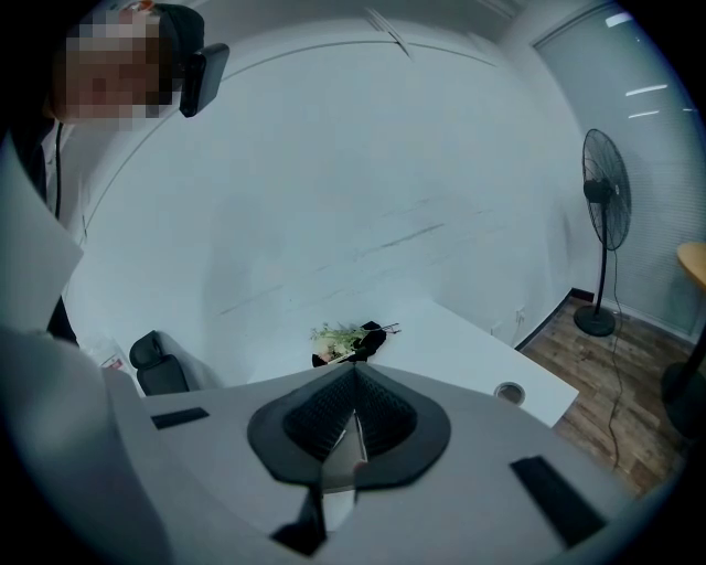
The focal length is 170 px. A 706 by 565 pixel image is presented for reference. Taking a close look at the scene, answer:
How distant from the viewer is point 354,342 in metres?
0.576

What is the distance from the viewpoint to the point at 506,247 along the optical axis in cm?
70.6

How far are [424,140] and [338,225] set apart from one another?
0.543m

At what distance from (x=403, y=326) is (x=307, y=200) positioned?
608mm

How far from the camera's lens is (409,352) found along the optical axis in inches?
19.26

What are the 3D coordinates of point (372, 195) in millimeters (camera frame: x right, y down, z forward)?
(72, -321, 592)

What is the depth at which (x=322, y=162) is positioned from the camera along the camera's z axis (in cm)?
54.5

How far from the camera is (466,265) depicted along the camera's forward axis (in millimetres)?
692

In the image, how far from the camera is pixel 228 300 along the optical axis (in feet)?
1.972

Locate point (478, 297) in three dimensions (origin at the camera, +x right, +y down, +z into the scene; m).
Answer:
(0.640, 0.089, 0.734)

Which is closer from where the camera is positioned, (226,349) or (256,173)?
(256,173)

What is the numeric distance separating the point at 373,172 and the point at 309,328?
0.673 meters

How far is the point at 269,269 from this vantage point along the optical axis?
600 mm

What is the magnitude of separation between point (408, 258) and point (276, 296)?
1.814ft

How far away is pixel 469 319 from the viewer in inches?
29.60

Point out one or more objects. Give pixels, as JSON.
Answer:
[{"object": "fan", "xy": [606, 200]}]

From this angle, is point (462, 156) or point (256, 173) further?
point (462, 156)
